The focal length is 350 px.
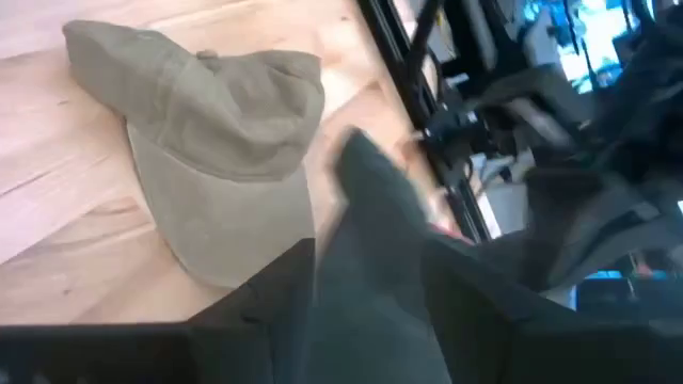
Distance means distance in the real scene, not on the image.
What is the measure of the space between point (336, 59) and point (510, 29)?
57.1 centimetres

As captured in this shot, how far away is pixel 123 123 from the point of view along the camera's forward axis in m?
0.229

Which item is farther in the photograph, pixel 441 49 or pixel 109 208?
pixel 441 49

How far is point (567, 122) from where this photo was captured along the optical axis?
0.634 feet

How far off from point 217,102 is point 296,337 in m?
0.165

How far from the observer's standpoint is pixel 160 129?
0.213 m

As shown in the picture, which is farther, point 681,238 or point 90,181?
point 90,181

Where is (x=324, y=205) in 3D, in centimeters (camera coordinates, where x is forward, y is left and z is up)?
(36.7, 1.5, -1.2)

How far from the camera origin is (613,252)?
0.617 feet

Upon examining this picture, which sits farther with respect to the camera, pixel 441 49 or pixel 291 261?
pixel 441 49

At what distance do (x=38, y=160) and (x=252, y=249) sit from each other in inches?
5.21

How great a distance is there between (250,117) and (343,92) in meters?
0.226

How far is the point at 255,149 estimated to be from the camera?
0.229m

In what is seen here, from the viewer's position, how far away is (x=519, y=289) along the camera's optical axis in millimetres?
73

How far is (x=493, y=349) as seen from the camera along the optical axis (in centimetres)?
6.8

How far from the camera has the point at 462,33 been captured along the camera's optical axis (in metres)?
0.748

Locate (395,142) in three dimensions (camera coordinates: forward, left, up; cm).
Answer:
(49.9, -8.0, 7.4)

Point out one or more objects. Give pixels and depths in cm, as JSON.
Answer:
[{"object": "tan hat", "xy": [213, 139], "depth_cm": 21.6}]
